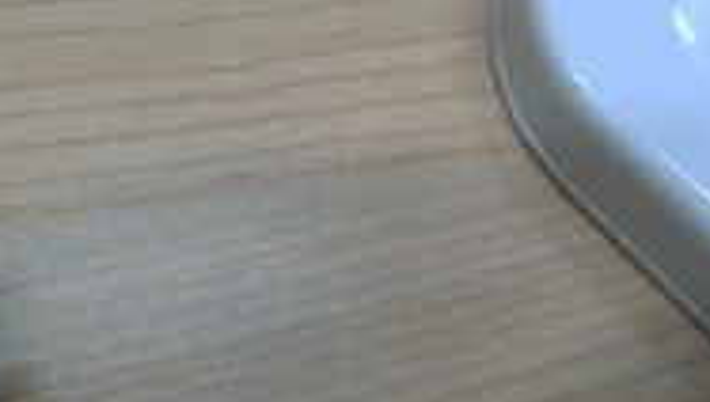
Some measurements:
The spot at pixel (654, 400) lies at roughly 104mm from the camera.
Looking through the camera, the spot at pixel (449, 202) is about 115mm away.
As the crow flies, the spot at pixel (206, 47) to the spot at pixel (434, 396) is 62mm.
